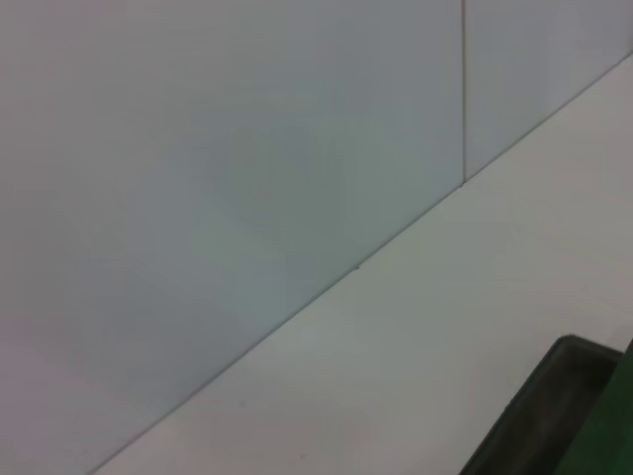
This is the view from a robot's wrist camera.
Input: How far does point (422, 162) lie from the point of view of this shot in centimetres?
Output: 43.2
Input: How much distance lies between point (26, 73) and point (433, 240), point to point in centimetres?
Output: 28.8
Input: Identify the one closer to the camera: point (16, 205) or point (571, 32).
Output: point (16, 205)
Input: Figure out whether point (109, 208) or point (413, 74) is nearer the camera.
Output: point (109, 208)
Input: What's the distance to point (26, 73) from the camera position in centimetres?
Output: 22.0
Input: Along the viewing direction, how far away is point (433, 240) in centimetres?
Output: 42.7
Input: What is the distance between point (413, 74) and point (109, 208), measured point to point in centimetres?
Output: 22.3
